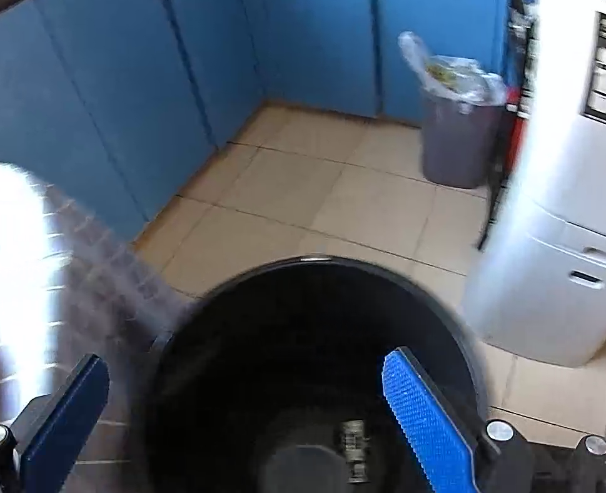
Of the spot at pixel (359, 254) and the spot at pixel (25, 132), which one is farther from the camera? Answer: spot at pixel (359, 254)
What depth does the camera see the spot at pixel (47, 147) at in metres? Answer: 0.669
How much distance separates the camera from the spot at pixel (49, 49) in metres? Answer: 0.590
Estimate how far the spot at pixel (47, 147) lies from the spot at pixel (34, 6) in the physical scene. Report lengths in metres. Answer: 0.316
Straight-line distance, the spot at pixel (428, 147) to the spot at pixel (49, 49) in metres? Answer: 1.008
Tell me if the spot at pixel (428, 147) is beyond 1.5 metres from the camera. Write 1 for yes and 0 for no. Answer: 0
